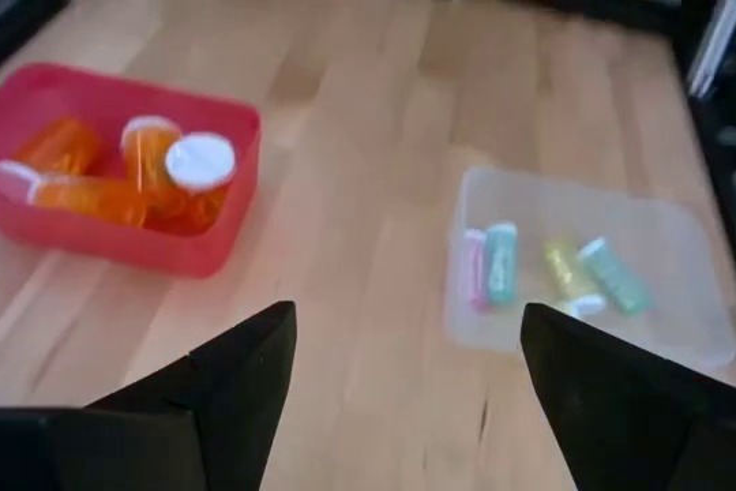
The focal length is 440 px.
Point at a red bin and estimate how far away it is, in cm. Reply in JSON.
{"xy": [48, 93], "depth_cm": 34.4}
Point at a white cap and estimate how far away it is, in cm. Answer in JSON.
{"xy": [199, 157], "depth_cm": 30.2}
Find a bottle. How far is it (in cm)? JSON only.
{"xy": [63, 149], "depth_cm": 33.1}
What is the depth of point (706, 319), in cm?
33.1
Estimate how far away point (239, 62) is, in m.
0.460
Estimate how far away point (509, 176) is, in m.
0.338
